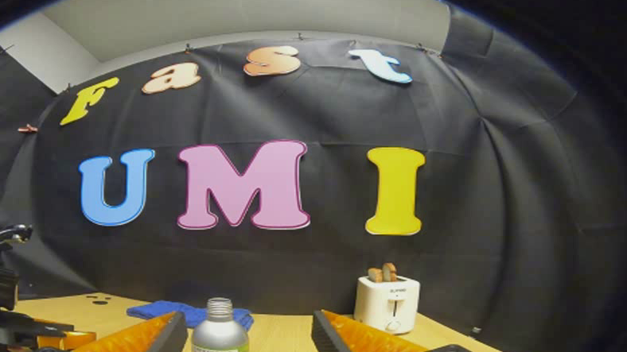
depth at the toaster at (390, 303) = 0.426 meters
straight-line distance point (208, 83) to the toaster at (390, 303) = 0.904 meters
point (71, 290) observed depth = 0.422 meters
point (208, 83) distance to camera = 0.727 meters
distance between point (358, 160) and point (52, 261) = 1.115 meters
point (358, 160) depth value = 0.686 meters
